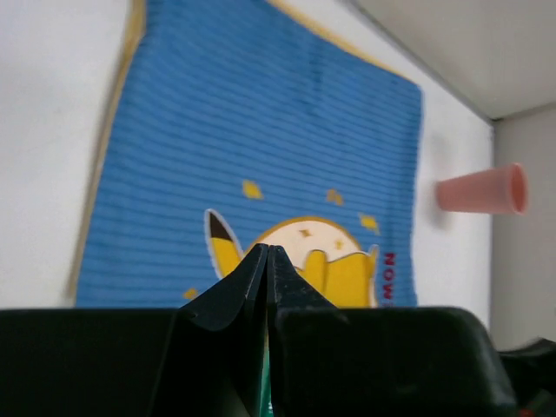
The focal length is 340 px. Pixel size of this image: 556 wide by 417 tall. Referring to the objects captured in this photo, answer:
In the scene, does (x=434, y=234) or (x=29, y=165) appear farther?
(x=434, y=234)

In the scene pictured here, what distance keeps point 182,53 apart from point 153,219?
6.66 inches

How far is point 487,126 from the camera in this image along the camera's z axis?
815mm

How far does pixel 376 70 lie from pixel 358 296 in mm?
342

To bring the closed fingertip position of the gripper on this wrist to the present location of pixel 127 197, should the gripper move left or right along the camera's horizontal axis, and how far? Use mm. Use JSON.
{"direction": "left", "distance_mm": 133}

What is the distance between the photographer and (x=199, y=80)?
0.356m

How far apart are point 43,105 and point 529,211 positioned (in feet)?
3.062

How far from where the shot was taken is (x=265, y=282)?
103 mm

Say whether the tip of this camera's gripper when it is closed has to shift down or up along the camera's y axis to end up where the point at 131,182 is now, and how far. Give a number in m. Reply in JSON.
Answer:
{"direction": "up", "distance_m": 0.044}

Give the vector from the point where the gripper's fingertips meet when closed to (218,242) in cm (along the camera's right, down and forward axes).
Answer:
(-6.0, 1.5, 21.3)

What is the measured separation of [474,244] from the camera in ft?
2.391

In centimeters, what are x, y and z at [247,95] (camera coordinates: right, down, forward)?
(-3.9, -13.6, 39.2)

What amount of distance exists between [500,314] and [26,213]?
0.915 meters

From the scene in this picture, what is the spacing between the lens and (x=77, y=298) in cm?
27.9

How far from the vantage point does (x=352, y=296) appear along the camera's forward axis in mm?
480

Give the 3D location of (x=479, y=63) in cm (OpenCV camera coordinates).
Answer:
(39.3, -29.5, 66.5)

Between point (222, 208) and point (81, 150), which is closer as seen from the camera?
point (81, 150)

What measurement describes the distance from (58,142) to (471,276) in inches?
29.67

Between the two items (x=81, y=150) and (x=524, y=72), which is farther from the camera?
(x=524, y=72)

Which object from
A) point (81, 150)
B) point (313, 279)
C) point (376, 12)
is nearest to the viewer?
point (81, 150)

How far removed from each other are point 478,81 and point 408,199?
0.368m

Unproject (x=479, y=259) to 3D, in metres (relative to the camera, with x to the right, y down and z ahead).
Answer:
(0.438, 0.101, 0.739)

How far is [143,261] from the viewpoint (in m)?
0.314

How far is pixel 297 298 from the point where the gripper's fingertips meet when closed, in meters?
0.065

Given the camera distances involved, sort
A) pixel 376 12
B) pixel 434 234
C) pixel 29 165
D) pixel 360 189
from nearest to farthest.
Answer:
pixel 29 165 → pixel 360 189 → pixel 376 12 → pixel 434 234

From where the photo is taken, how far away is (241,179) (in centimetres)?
38.4

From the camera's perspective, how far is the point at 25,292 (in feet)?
0.857
